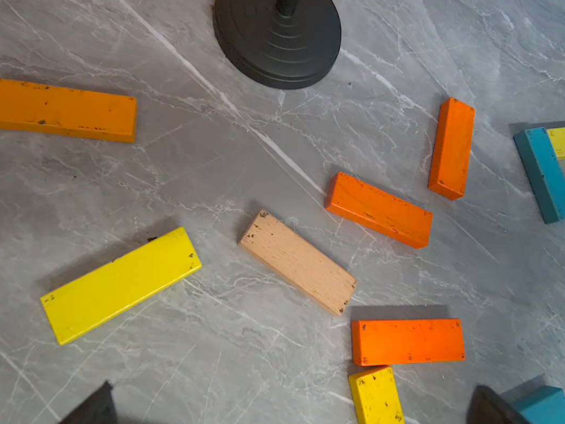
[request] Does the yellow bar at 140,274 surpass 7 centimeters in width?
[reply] Nope
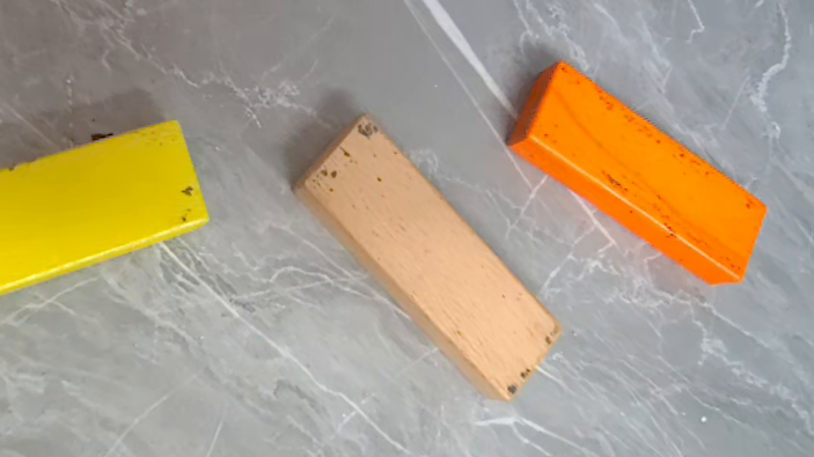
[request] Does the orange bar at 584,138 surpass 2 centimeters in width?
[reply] Yep
